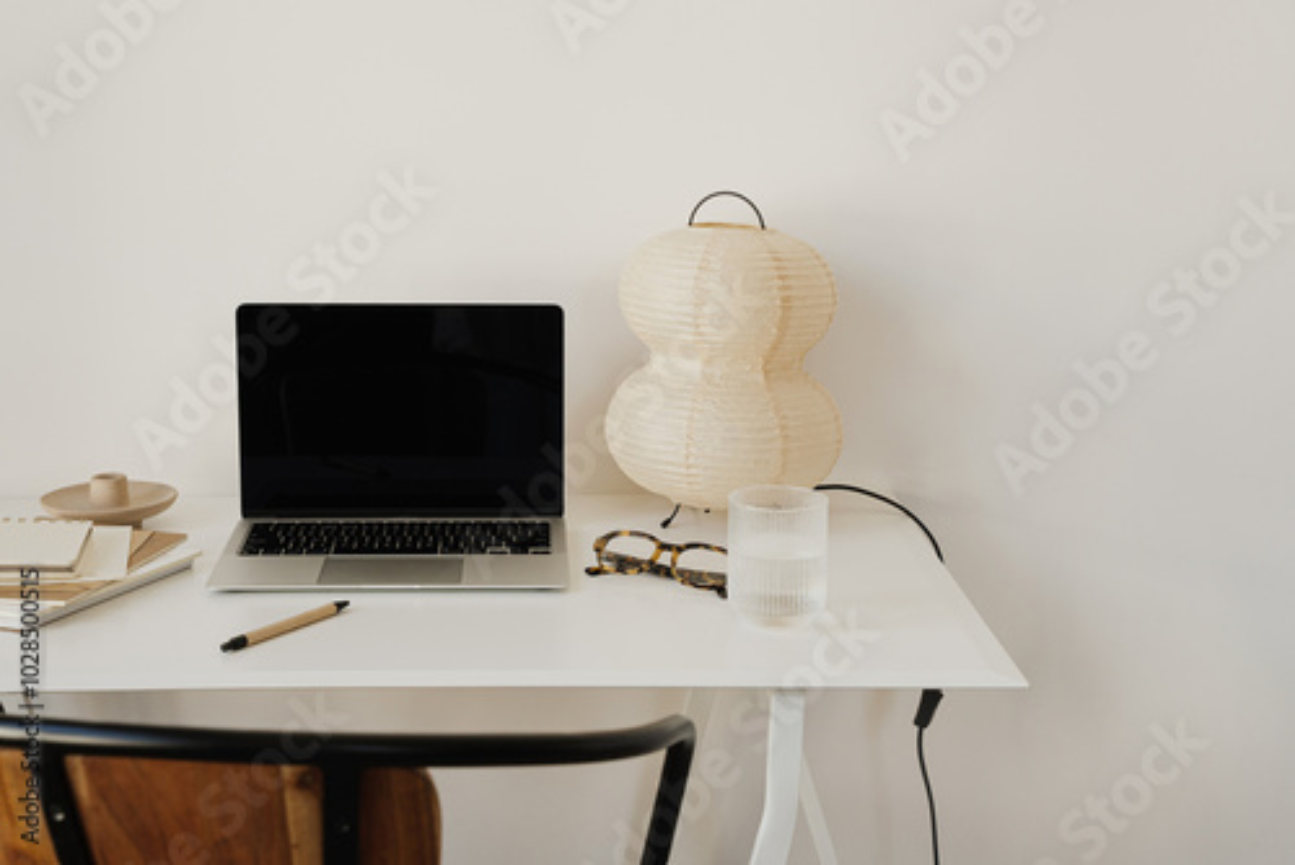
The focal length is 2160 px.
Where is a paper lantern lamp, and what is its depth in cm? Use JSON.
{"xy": [723, 363], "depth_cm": 196.8}
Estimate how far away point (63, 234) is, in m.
2.073
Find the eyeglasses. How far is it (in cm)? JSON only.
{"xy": [648, 560], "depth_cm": 190.7}
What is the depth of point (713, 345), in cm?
194.8
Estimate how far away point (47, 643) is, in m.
1.739
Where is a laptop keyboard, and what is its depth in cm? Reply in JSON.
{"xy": [394, 537], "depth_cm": 196.0}
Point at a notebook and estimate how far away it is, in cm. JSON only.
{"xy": [400, 449], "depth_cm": 200.0}
